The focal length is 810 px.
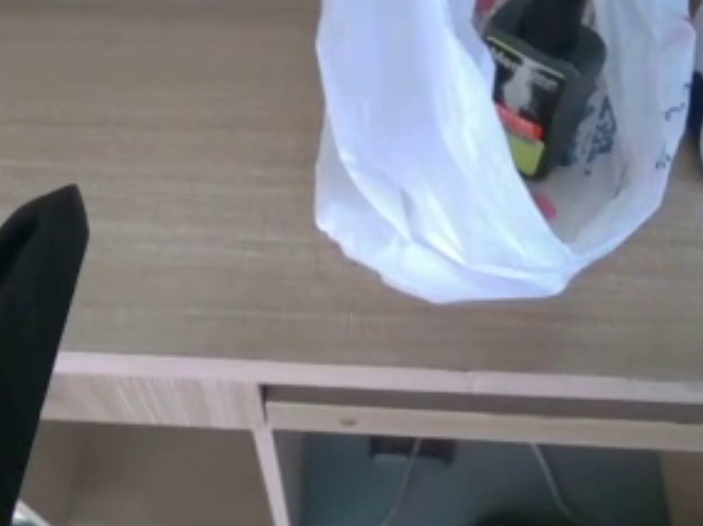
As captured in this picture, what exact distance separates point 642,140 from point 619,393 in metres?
0.134

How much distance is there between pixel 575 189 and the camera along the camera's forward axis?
0.480m

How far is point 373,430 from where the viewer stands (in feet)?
1.820

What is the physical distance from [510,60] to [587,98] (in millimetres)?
53

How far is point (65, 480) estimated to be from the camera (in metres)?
0.923

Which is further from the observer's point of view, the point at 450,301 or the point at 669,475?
the point at 669,475

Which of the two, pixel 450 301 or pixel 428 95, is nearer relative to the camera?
pixel 428 95

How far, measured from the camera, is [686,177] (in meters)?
0.510

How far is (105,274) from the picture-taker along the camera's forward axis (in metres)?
0.446

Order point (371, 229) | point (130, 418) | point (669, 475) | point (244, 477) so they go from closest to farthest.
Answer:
point (371, 229) < point (130, 418) < point (244, 477) < point (669, 475)

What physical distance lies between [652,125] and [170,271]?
27.0 centimetres

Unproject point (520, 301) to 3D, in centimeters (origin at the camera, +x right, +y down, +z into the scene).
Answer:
(9.1, 2.1, 45.0)

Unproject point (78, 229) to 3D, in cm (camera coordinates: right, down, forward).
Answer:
(-4.2, -0.5, 12.4)

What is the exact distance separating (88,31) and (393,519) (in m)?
0.741

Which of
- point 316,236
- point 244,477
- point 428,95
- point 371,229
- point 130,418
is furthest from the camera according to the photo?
point 244,477

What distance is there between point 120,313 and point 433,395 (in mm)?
193

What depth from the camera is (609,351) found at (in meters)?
0.441

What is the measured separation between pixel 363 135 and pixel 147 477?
0.680 meters

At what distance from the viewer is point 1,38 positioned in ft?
1.781

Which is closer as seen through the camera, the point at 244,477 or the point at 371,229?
the point at 371,229

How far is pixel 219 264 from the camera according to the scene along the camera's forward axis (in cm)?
45.2

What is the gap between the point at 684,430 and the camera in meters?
0.550

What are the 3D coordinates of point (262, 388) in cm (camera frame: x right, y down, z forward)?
(-5.5, 7.7, 50.1)
